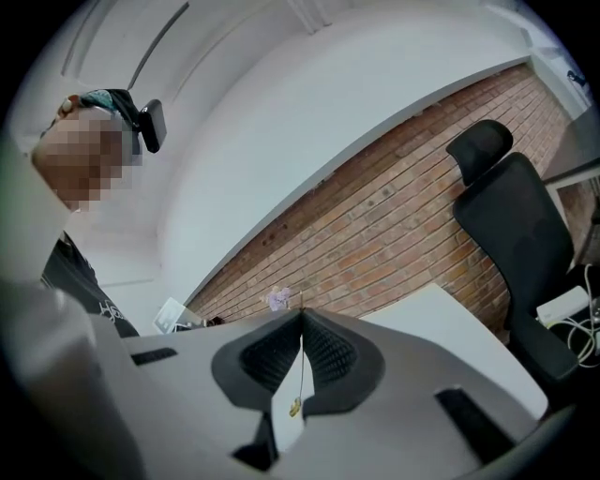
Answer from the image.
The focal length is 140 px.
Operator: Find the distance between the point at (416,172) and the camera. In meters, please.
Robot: 0.510 meters
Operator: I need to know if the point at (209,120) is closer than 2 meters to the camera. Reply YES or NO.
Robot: YES
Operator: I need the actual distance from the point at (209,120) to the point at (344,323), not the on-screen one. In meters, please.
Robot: 1.982 meters
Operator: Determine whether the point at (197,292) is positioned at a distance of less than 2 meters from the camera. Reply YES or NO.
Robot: YES
